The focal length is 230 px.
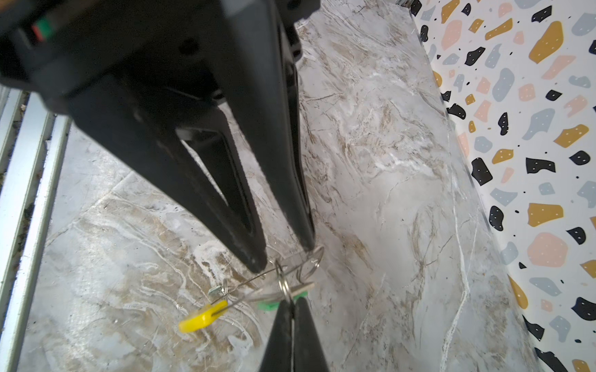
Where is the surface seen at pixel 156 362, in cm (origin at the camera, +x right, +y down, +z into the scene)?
(-14.7, 17.2, 23.9)

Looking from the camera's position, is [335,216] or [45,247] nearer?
[45,247]

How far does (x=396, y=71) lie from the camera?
550mm

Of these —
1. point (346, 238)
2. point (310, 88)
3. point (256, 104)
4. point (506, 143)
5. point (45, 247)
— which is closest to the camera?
point (256, 104)

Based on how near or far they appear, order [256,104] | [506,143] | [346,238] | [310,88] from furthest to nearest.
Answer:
[506,143]
[310,88]
[346,238]
[256,104]

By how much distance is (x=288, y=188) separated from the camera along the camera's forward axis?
0.080 meters

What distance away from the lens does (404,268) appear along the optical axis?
15.05 inches

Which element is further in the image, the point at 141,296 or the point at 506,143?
the point at 506,143

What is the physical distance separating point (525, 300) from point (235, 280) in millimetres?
563

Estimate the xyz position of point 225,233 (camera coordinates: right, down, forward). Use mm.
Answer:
(-27, 16, 86)

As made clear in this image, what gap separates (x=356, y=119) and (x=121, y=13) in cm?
43.3

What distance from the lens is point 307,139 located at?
39.6 cm

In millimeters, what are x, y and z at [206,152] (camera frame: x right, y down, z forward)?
(-46, -16, 115)

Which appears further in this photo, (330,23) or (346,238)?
(330,23)

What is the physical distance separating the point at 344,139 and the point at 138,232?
0.341 meters

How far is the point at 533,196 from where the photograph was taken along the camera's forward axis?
1.486ft

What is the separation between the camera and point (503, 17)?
0.488m

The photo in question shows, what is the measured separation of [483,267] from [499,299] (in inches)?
2.19

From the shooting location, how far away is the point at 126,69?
2.53 inches

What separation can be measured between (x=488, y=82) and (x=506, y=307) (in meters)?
0.435

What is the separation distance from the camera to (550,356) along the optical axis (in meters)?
0.435

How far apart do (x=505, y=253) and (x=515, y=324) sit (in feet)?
0.420

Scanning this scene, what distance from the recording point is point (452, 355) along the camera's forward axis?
36.5cm
